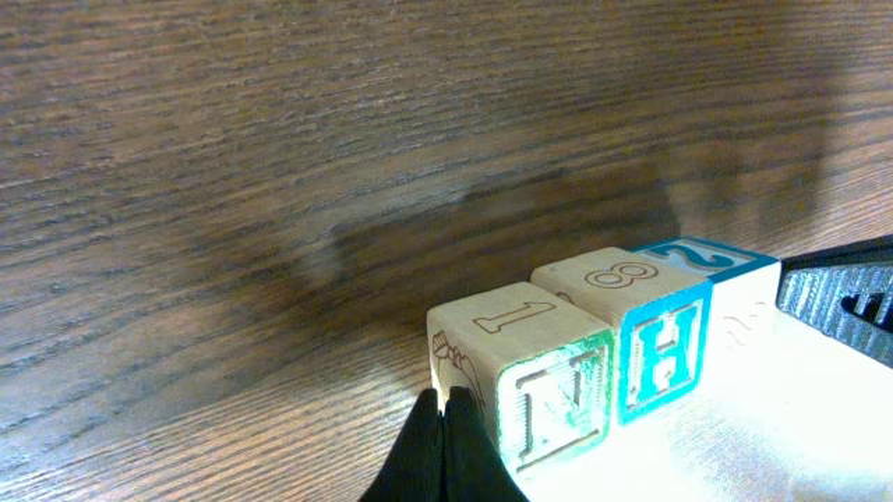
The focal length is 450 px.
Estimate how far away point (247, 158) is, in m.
0.082
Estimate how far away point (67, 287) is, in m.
0.075
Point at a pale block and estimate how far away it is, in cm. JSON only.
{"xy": [522, 349], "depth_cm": 8.7}
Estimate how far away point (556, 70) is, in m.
0.107
